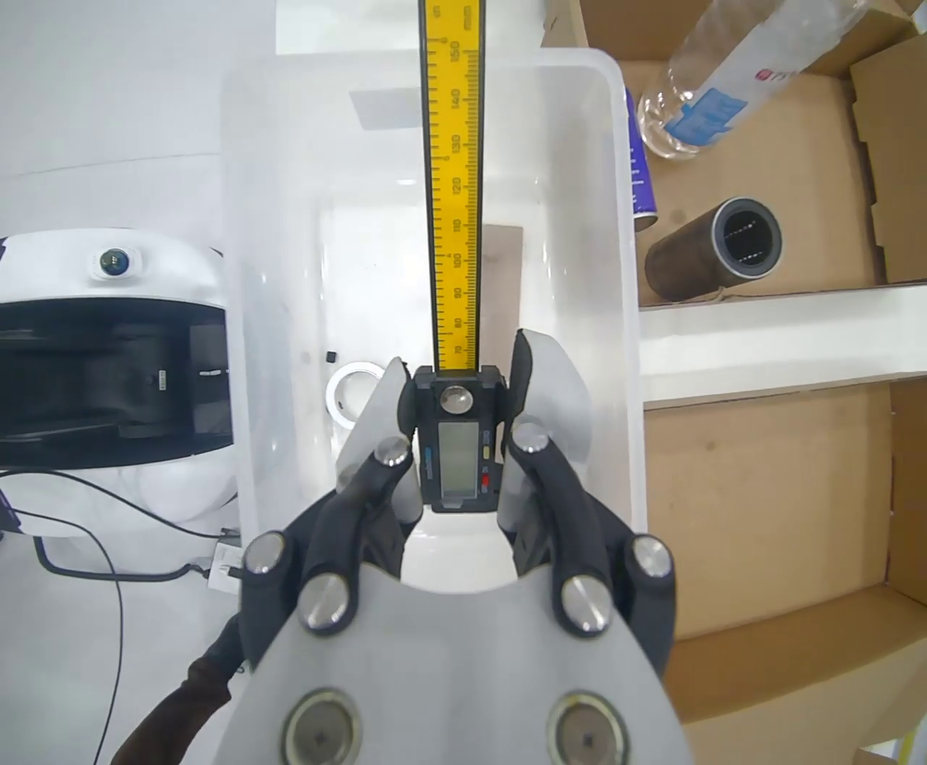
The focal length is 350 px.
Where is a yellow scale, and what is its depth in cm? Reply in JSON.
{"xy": [449, 24], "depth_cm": 7.7}
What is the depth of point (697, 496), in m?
0.27
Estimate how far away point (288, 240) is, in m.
0.24
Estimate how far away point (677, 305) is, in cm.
26.7
